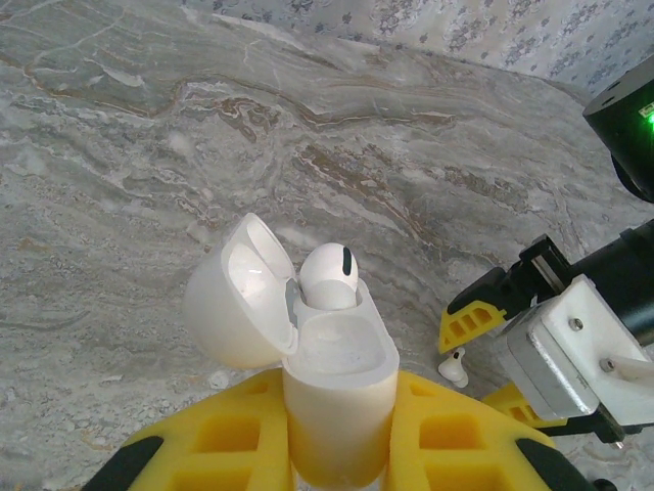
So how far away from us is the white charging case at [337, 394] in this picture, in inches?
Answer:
2.5 in
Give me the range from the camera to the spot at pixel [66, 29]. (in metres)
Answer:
0.302 m
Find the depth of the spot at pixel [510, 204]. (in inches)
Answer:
17.1 in
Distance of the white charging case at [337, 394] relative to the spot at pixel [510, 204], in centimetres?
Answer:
42.5 cm
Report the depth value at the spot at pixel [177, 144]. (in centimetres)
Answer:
29.2 cm
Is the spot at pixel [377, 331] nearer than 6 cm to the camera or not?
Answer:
nope
